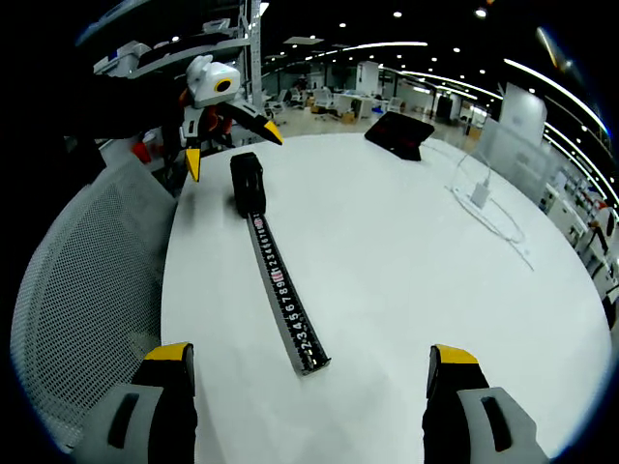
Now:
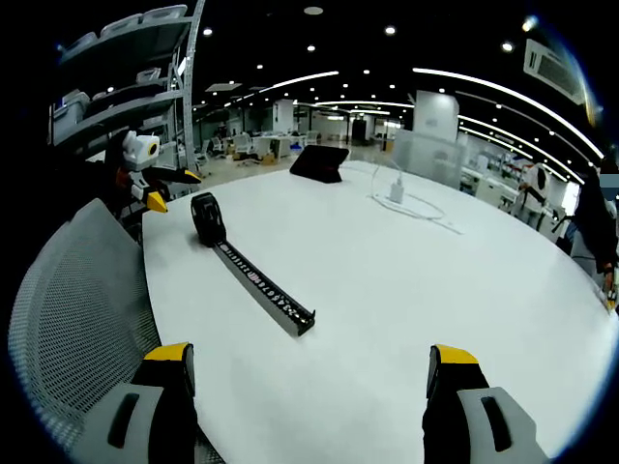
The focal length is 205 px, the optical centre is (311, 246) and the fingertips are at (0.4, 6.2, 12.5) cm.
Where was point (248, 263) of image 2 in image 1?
[277, 254]
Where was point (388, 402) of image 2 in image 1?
out of view
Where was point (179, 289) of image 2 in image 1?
[195, 266]
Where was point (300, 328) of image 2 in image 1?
[308, 368]
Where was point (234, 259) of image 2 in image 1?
[264, 243]
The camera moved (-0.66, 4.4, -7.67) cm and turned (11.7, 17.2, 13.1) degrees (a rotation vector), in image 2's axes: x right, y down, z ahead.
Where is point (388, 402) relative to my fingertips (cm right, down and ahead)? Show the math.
Match in image 1: out of view, so can't triangulate
Depth by eye ≈ 13.4 cm
Right of the camera ≈ 6.9 cm
Down from the camera ≈ 13.9 cm
From the fingertips = (right, down, depth) − fingertips = (6.9, 13.9, 13.4) − (0.4, 6.2, 12.5) = (6.5, 7.7, 0.9) cm
Between the fingers? no
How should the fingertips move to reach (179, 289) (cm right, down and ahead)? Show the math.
Match in image 1: (195, 266)
Lens distortion: too large to triangulate
Depth by eye ≈ 24.2 cm
Right of the camera ≈ -18.6 cm
Down from the camera ≈ 6.1 cm
From the fingertips = (right, down, depth) − fingertips = (-18.6, 6.1, 24.2) − (0.4, 6.2, 12.5) = (-19.0, -0.1, 11.7) cm
Between the fingers? no
